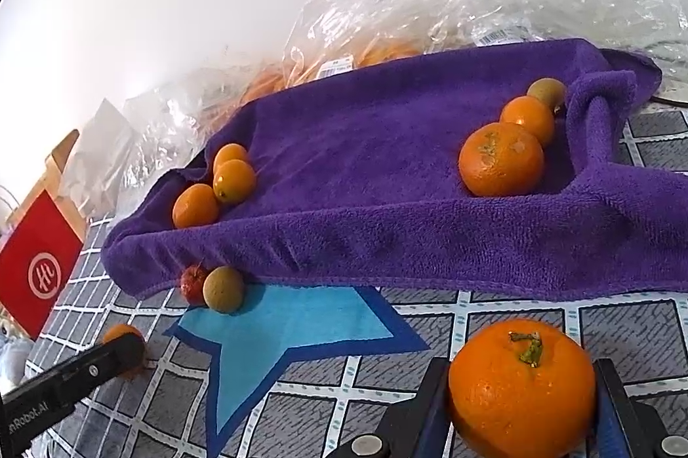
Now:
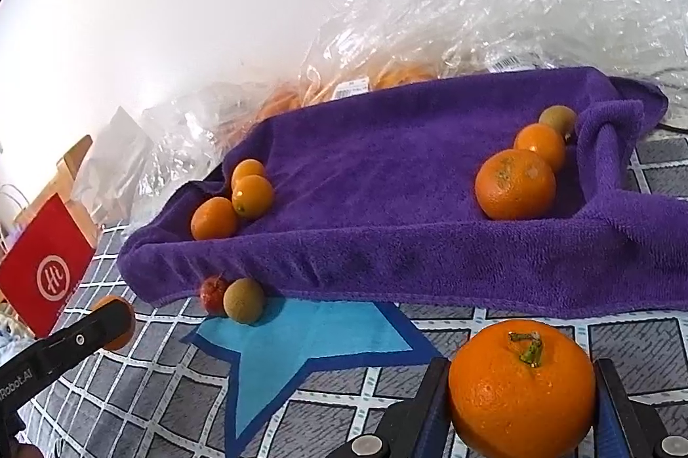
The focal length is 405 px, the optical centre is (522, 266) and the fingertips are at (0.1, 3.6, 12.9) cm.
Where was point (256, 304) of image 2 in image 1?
[236, 293]
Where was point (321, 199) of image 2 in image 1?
[302, 181]
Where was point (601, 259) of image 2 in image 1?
[592, 237]
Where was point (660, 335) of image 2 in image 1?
[656, 318]
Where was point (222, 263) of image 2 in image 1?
[201, 251]
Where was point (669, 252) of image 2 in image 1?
[665, 229]
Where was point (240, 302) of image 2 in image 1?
[219, 291]
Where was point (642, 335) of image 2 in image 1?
[637, 318]
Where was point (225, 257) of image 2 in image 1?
[204, 245]
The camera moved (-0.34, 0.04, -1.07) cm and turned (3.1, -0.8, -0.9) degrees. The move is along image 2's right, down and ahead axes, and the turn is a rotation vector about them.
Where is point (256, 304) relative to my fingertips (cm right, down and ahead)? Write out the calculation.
Same point in image 1: (236, 293)
Lens distortion: too large to triangulate
Depth: about 18.3 cm
Right of the camera: about -14.3 cm
Down from the camera: about 2.1 cm
Offset = (right, down, depth) - fingertips = (-14.3, 2.1, 18.3) - (0.1, 3.6, 12.9) = (-14.4, -1.5, 5.4) cm
Between the fingers? no
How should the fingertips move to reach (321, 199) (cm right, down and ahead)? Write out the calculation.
Same point in image 1: (302, 181)
Lens distortion: too large to triangulate
Depth: about 25.6 cm
Right of the camera: about -14.1 cm
Down from the camera: about -4.7 cm
Offset = (right, down, depth) - fingertips = (-14.1, -4.7, 25.6) - (0.1, 3.6, 12.9) = (-14.2, -8.3, 12.7) cm
Between the fingers? no
